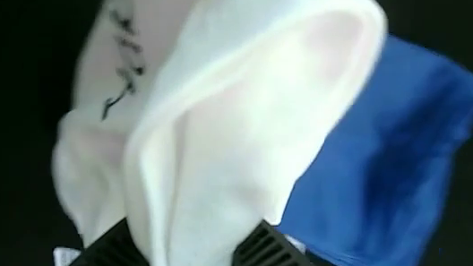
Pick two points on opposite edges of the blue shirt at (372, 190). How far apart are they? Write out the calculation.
Physical size: about 16.4 cm
Endpoints: (337, 265), (437, 54)
Apparent size = sqrt((437 - 337)^2 + (265 - 54)^2) = 233 px
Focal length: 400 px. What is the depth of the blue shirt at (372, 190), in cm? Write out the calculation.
Depth = focal length * physical size / apparent size = 400 * 16.4 / 233 = 28.2 cm
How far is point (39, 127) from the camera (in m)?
0.248
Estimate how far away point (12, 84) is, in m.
0.244
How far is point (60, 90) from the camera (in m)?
0.249
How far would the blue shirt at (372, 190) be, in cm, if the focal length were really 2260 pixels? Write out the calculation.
Depth = focal length * physical size / apparent size = 2260 * 16.4 / 233 = 159.1 cm
